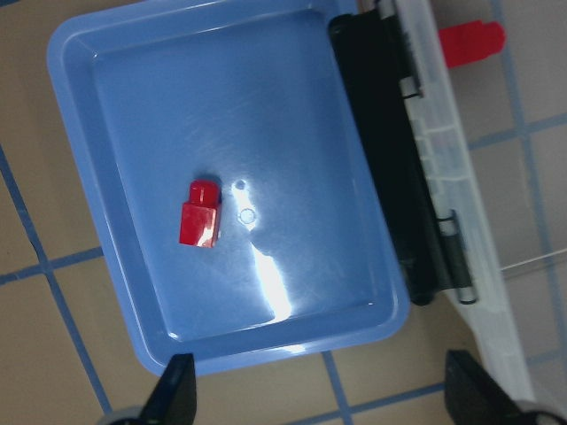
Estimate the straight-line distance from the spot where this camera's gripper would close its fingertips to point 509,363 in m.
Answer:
0.147

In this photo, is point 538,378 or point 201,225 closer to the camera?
point 201,225

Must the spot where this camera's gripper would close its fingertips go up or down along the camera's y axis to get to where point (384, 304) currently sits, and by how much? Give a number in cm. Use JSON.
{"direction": "down", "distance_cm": 3.0}

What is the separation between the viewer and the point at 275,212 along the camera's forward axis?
394 mm

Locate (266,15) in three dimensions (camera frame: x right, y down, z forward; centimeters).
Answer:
(-1.7, -17.3, 35.8)

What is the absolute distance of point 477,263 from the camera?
229 millimetres

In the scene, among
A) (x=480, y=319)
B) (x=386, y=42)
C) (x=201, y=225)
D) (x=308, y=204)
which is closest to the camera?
(x=386, y=42)

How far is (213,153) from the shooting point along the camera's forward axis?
0.384m

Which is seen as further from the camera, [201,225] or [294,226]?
[294,226]

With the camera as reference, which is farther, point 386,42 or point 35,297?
point 35,297

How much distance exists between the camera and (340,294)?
41.0 centimetres

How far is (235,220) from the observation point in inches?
15.60

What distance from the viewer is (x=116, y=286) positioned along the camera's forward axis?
377 mm

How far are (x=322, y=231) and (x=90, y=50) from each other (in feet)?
0.865

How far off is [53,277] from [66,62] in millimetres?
206

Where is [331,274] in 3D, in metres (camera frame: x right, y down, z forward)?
(0.045, 0.059, 0.406)

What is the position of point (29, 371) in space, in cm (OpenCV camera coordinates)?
(-26.7, 16.4, 42.6)

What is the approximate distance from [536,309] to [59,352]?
0.488 m

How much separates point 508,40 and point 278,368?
1.255ft

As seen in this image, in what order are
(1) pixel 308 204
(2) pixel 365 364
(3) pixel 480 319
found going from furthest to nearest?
(2) pixel 365 364 → (1) pixel 308 204 → (3) pixel 480 319

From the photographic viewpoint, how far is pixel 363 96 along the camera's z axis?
233 mm

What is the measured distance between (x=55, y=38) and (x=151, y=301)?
24.8cm

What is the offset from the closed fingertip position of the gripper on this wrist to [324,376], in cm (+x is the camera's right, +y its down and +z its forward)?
(2.8, 11.2, 26.8)

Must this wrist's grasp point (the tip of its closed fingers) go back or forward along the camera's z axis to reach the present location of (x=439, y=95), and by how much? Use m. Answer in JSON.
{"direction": "forward", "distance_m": 0.053}

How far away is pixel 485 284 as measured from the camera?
0.231 m

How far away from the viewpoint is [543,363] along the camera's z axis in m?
0.425

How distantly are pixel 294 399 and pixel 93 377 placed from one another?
211 mm
